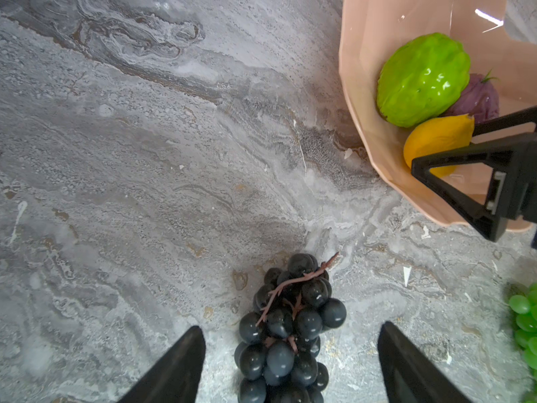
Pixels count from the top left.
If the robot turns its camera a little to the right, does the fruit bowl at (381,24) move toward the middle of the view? yes
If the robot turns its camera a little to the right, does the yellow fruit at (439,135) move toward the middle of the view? yes
